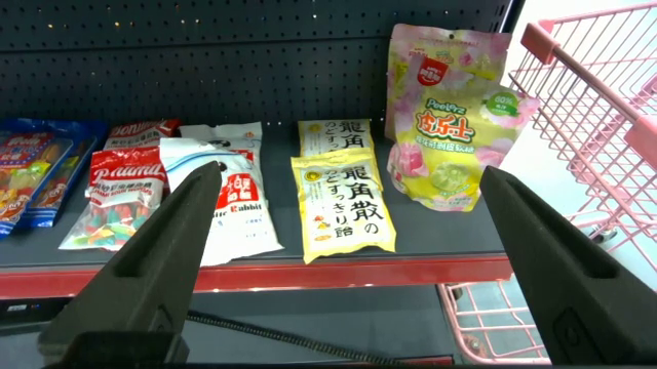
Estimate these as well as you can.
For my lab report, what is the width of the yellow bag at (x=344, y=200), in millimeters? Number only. 113
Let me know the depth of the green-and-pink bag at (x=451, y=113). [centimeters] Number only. 41
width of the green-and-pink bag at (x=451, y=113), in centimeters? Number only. 14
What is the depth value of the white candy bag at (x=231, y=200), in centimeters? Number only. 43
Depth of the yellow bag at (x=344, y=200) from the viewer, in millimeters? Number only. 467
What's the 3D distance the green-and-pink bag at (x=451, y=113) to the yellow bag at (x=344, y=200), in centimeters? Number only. 18
